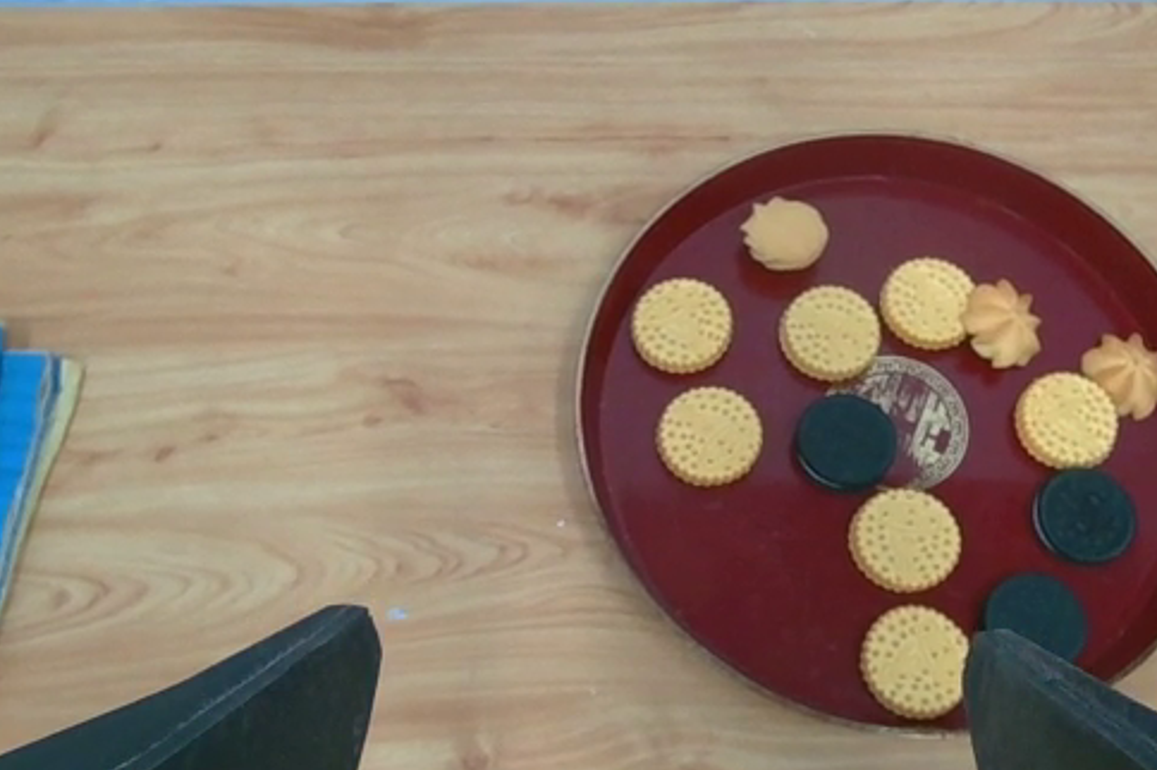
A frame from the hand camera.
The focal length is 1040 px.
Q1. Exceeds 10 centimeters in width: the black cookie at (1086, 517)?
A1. nope

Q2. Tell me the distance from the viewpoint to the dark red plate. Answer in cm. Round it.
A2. 47 centimeters

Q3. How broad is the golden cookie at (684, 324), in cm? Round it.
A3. 5 centimeters

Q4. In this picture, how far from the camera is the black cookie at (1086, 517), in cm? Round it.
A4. 47 centimeters

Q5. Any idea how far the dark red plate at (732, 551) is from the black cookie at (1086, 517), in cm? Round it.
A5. 16 centimeters

